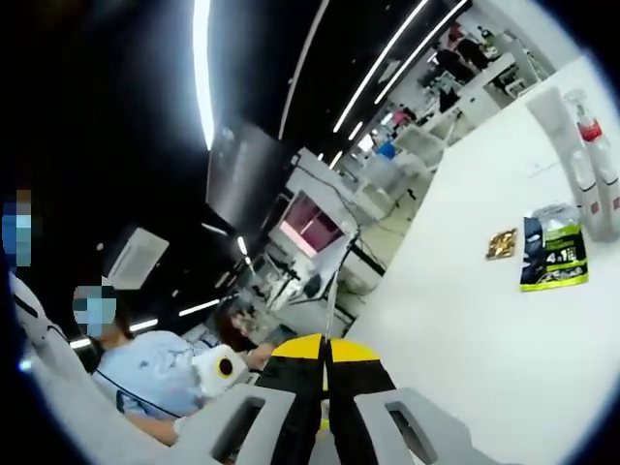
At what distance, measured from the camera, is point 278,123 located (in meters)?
3.121

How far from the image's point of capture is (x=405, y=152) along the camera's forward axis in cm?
217.2

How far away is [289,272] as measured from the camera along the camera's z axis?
154.7cm

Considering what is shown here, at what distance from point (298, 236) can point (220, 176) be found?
0.431 metres

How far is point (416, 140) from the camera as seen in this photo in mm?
1586

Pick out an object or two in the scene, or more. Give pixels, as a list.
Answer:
- seated person (145, 374)
- bottles (583, 160)

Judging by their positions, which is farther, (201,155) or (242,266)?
(242,266)

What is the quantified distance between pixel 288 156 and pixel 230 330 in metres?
1.437

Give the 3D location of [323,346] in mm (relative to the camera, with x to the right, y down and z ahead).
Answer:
(0, 54, 97)

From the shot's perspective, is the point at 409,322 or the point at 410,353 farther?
the point at 409,322

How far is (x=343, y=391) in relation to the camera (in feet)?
0.198

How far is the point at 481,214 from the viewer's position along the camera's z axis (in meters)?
0.355

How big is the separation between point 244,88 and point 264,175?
227.0 centimetres

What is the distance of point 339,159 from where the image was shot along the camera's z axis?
5234 millimetres

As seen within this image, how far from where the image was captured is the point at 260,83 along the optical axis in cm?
200.3

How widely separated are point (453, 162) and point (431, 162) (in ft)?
4.088

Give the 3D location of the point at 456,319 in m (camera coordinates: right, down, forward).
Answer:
(0.211, 0.121, 0.258)

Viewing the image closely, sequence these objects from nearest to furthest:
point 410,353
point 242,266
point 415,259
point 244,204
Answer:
1. point 410,353
2. point 415,259
3. point 244,204
4. point 242,266
